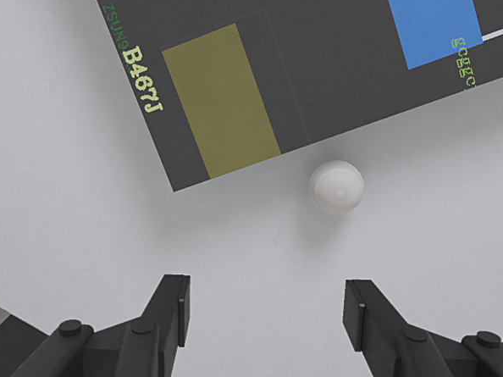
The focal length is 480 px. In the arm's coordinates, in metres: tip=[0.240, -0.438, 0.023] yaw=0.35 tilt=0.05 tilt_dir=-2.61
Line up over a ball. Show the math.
Ball: pixel (336, 187)
Where the gripper would land: (263, 197)
Offset right in the image ≈ 0.032 m
Offset up in the image ≈ 0.012 m
Image right, in the arm's axes = (cos(yaw), sin(yaw)) = (cos(0.35), sin(0.35)) = (0.939, 0.343)
Image up, in the arm's axes = (-sin(yaw), cos(yaw)) = (-0.343, 0.939)
Move = offset right × image right + offset up × image up = 0.032 × (0.939, 0.343) + 0.012 × (-0.343, 0.939) = (0.026, 0.022) m
Goal = tip + move = (0.240, -0.438) + (0.026, 0.022) = (0.266, -0.416) m
Length of the move = √(0.026² + 0.022²) = 0.034 m
Already lined up (within 0.02 m)? 0.034 ≥ 0.02, so no
